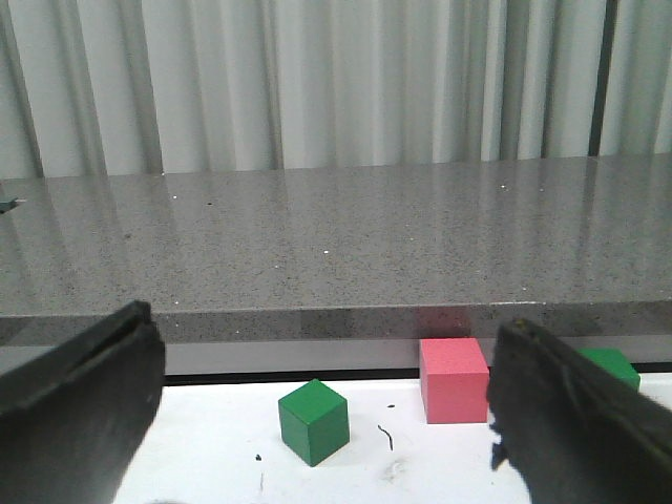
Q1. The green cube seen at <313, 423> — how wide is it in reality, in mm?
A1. 75 mm

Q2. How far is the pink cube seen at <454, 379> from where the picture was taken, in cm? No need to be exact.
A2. 50 cm

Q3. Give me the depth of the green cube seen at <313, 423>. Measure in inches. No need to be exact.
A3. 18 in

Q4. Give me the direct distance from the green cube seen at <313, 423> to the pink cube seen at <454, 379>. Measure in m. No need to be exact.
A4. 0.14 m

